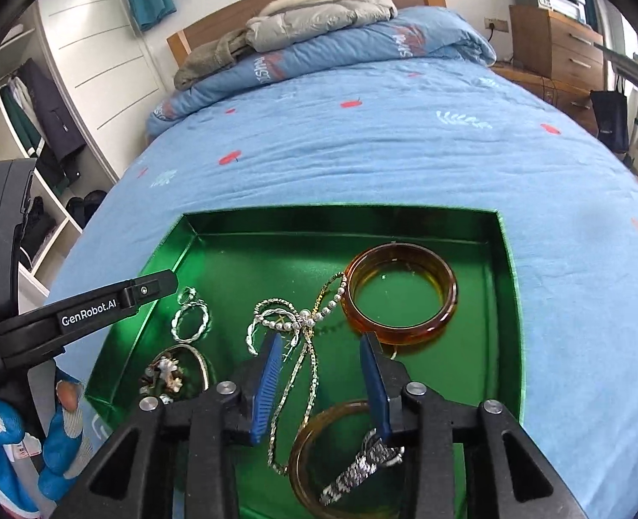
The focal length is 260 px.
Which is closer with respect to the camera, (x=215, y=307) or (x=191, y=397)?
(x=191, y=397)

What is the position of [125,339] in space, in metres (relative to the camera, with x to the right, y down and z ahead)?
(-0.183, 0.073, 0.190)

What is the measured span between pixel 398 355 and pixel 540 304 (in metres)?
0.11

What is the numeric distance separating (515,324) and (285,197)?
0.25 m

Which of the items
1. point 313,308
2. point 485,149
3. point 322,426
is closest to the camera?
point 322,426

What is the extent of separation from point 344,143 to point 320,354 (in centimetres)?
28.7

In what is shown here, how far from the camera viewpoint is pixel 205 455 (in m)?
0.05

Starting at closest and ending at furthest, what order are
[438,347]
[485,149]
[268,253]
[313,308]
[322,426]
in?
[322,426] → [438,347] → [313,308] → [268,253] → [485,149]

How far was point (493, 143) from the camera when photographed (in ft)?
0.90

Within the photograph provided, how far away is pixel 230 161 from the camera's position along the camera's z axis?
0.40 meters

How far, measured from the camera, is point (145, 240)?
322 millimetres

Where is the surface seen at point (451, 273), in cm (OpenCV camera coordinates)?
(8.4, 0.8, 15.3)

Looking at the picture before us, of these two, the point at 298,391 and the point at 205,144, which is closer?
the point at 298,391

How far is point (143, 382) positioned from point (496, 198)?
0.35 metres

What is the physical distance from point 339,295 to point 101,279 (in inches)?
14.75

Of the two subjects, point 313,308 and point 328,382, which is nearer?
point 328,382

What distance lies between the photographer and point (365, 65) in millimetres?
732

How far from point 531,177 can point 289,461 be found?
1.128 ft

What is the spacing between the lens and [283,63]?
793 mm

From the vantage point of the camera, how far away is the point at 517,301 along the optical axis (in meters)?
0.11

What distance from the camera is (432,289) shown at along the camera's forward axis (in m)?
0.17

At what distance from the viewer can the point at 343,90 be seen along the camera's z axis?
537mm

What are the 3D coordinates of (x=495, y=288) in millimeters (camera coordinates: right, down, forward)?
(118, 18, 146)
